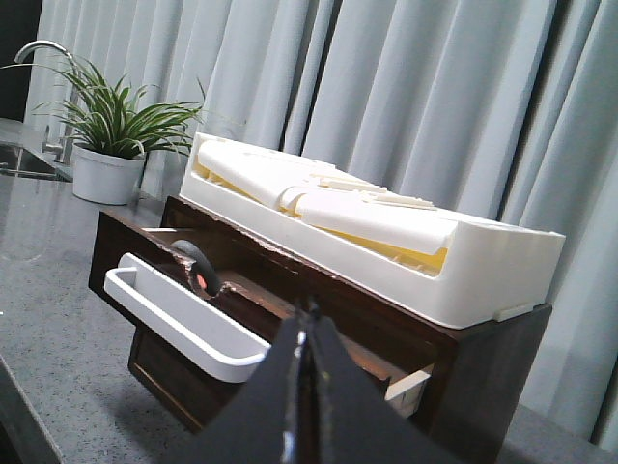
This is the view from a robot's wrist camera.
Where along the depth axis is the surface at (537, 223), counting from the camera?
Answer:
75 cm
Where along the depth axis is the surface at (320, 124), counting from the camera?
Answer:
110 cm
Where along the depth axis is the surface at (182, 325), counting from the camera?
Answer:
35 cm
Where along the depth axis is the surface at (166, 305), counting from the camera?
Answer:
37 cm
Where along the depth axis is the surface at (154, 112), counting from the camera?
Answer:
135 cm
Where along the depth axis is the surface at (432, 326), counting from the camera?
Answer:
32 cm
